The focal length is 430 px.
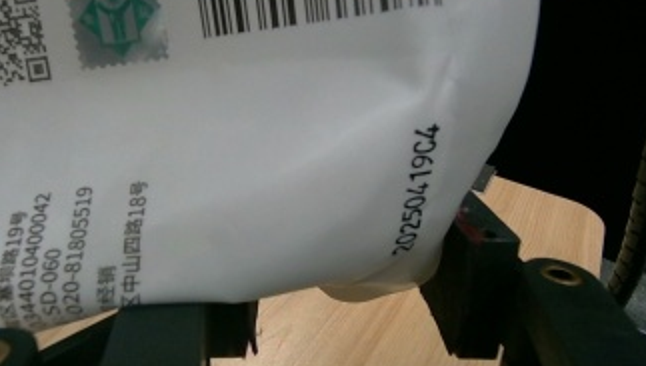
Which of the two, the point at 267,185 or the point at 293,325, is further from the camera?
the point at 293,325

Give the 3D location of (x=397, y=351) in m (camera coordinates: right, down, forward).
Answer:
(0.035, 0.081, 0.214)

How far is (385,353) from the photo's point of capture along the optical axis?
212 mm

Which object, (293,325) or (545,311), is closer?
(545,311)

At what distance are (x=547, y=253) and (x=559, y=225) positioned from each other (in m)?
0.036

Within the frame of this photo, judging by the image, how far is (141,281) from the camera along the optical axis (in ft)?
0.192

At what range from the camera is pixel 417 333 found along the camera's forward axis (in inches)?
8.81

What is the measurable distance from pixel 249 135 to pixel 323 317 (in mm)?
184

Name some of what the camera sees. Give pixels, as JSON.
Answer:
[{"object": "barcoded pouch", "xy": [221, 139]}]

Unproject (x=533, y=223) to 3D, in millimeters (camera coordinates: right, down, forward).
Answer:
(143, 27, 306)

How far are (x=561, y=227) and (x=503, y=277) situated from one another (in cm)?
26.7

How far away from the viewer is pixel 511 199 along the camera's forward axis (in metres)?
0.330

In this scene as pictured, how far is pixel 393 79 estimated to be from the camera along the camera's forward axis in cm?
5.9

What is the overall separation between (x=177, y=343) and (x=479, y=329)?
0.052 meters

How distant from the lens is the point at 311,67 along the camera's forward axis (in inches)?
2.38

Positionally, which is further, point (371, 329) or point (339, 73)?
point (371, 329)

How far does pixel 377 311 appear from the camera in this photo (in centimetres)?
23.4

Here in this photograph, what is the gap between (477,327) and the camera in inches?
3.07
